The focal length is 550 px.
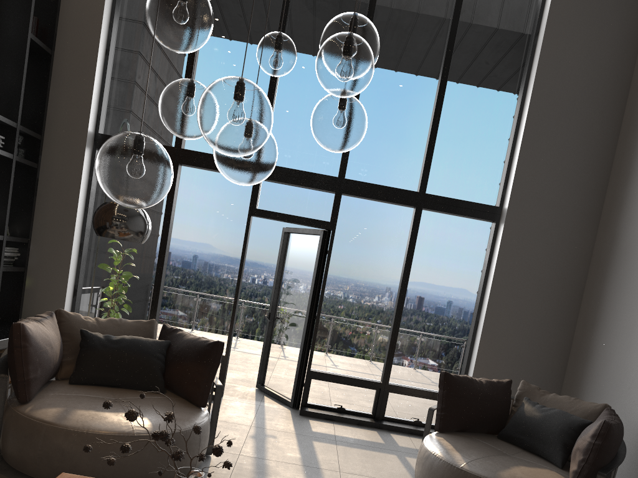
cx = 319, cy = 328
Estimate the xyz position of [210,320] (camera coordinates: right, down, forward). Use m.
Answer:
(-1.17, -0.08, 5.90)

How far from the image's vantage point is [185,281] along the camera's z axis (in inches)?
230

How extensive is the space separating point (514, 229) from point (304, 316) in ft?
7.77

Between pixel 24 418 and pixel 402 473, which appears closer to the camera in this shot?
pixel 24 418

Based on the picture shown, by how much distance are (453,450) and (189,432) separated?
190 cm

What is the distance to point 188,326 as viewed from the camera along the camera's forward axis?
5.90 metres

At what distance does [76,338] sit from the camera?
13.4ft

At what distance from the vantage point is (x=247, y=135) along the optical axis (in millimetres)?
1661

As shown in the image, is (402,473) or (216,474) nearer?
(216,474)

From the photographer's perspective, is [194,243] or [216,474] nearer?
[216,474]

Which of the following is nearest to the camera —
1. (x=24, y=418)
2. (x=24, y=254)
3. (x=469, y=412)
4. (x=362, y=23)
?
(x=362, y=23)

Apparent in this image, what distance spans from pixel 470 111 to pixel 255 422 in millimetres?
3880

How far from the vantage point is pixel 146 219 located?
122 inches

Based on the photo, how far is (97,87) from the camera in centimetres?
546

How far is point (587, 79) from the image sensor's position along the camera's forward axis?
542 centimetres

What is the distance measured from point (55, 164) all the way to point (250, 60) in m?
2.25

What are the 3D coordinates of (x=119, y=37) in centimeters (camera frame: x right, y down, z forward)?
(-204, -298, 560)

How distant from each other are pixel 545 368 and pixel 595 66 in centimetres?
306

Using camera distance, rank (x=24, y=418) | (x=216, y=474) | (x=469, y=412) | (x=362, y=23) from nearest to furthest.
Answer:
(x=362, y=23) → (x=24, y=418) → (x=216, y=474) → (x=469, y=412)

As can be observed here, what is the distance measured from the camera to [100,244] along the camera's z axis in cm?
581

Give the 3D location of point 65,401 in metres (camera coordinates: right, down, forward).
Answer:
(-1.63, 0.48, 3.50)

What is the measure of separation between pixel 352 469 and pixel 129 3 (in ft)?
16.7

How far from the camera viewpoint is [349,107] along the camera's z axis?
7.12 feet
